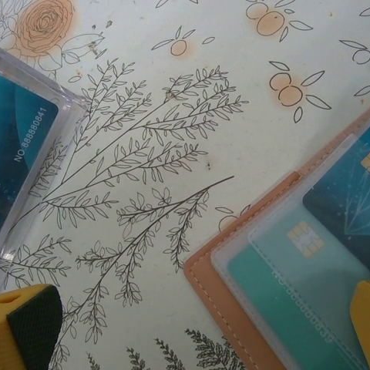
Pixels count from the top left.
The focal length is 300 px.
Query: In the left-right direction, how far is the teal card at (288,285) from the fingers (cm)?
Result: Right by 3 centimetres.
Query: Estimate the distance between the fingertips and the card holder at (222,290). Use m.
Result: Approximately 0.02 metres.
